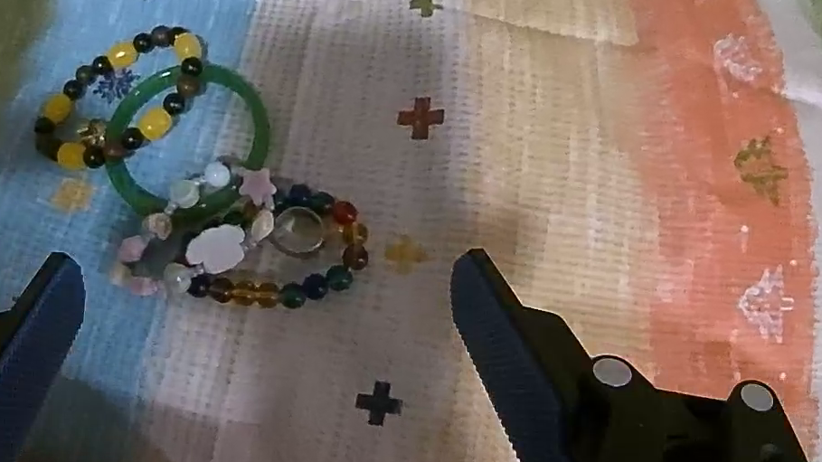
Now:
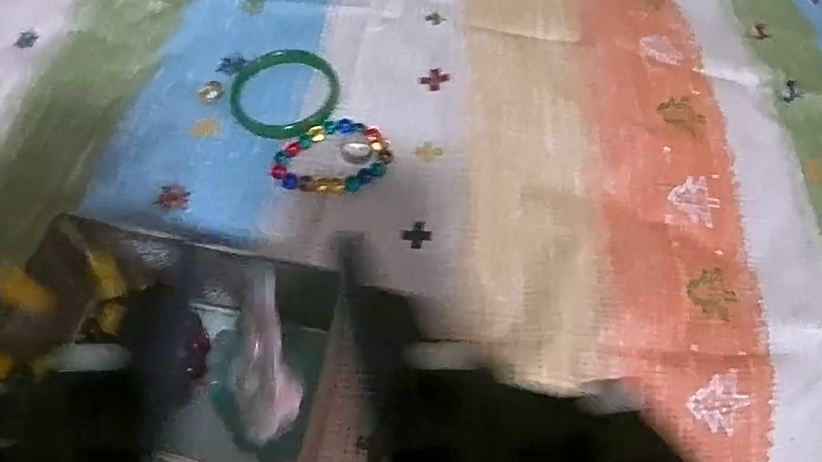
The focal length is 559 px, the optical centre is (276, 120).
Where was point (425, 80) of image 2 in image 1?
[406, 117]
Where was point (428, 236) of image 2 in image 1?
[395, 407]
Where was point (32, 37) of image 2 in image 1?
out of view
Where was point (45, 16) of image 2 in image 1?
out of view
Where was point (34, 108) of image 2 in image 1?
out of view
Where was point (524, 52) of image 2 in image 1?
[559, 65]
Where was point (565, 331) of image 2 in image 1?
out of view
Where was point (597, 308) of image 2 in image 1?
out of view
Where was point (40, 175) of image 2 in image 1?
out of view
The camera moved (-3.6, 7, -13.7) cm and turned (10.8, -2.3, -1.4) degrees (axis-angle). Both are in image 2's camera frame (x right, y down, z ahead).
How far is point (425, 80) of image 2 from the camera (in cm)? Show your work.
Match in image 1: (406, 117)
Lens distortion: small
With the camera's turn undone = (406, 117) rotated by (-10.8, 2.3, 1.4) degrees = (431, 228)
Shift in y = 228 − 80 = 148 px
Pixels from centre = 228 − 120 = 108 px
Depth = (focal length × move down − pixels from centre × move ahead) / shift = (559 × 7 − 108 × (-13.7)) / 148 = (3913 − (-1479.6)) / 148 = 5392.6 / 148 = 36.4 cm
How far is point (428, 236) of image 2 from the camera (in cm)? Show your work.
Match in image 1: (395, 407)
Lens distortion: too large to triangulate
Estimated depth ≈ 29.1 cm
